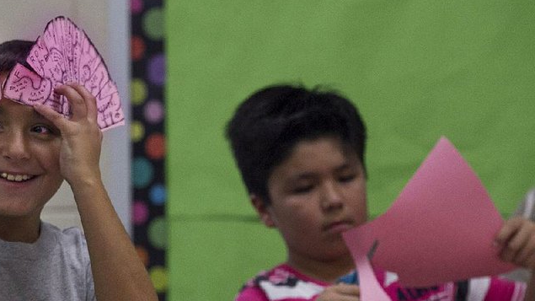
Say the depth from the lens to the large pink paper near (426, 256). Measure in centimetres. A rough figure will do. 182
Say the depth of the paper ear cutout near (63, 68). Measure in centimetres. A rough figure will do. 156
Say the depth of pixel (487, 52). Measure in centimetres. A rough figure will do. 251
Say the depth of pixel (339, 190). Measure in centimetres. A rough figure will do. 203
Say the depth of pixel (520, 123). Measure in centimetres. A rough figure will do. 250
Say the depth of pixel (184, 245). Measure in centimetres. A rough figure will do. 252
